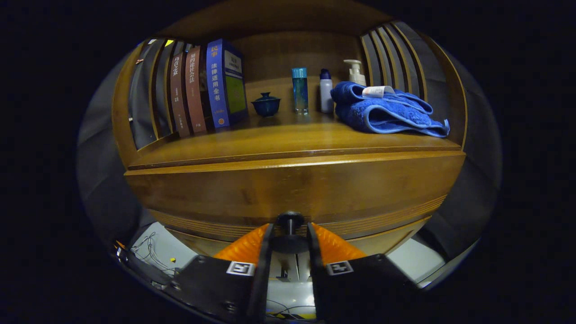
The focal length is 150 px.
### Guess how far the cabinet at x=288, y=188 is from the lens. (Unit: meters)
0.114 m or so.

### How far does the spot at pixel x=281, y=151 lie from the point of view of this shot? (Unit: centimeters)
Roughly 11.7 cm.

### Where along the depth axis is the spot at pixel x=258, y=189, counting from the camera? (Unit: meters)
Estimated at 0.115 m.

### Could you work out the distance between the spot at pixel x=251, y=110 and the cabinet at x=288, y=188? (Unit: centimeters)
Somewhere around 42.3 cm.

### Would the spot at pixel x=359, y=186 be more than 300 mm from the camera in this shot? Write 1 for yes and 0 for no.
0

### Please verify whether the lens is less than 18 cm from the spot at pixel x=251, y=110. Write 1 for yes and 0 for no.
0

